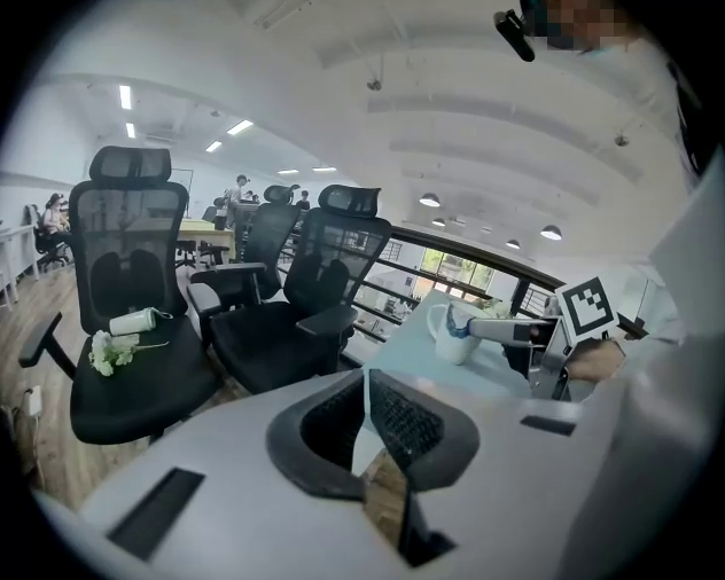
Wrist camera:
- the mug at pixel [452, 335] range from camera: 25 cm
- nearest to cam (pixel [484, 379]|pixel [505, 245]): Pixel [484, 379]
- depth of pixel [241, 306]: 87 cm
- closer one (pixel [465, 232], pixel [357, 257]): Pixel [357, 257]
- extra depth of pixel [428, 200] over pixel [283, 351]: 320 cm
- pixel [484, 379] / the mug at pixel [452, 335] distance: 10 cm
